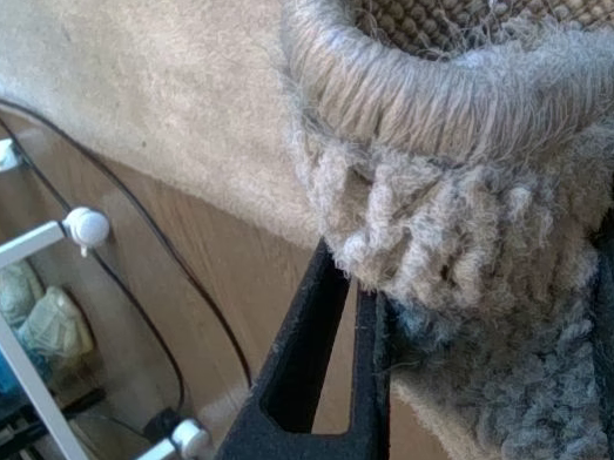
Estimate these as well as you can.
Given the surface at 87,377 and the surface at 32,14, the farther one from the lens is the surface at 87,377.
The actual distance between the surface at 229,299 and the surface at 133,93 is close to 227 millimeters.
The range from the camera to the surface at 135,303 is 1078 millimeters.
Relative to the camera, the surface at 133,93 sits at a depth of 688 millimeters.
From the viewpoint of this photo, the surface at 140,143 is 736 millimeters away.
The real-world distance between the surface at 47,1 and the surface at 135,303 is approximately 458 millimeters.
